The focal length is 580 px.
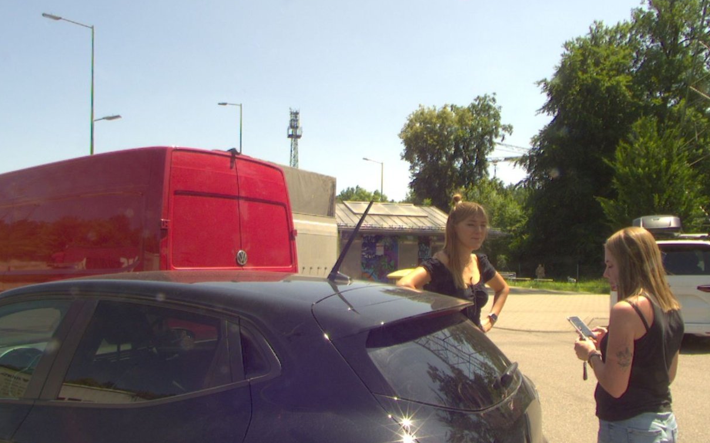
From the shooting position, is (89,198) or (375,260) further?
(375,260)

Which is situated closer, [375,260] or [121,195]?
[121,195]

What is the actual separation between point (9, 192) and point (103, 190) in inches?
75.2

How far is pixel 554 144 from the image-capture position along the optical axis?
172 feet

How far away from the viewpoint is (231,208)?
5472 mm

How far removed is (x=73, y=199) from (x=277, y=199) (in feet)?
6.61

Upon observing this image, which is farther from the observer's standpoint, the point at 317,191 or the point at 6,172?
the point at 317,191

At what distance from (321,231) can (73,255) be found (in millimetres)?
4299

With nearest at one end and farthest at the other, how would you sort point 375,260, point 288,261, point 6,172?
point 288,261
point 6,172
point 375,260

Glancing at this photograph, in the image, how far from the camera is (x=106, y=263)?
17.0 ft

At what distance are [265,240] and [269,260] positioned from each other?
0.20 m

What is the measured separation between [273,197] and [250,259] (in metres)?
0.74

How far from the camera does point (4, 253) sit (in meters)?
6.30

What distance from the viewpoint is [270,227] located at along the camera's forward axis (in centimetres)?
587

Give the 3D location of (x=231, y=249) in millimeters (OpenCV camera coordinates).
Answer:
(-1165, 255, 5380)

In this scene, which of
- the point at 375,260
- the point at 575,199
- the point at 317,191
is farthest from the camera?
the point at 575,199

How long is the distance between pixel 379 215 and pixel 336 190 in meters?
21.0

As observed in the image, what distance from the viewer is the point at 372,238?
29.6 m

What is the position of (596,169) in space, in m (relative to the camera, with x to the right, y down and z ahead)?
(21.67, -4.45, 52.94)

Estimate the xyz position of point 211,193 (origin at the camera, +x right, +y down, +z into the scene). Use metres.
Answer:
(-1.32, -0.24, 5.29)

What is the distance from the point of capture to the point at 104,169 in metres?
5.42

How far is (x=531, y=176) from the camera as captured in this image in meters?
56.0

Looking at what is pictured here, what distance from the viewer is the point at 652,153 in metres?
31.8
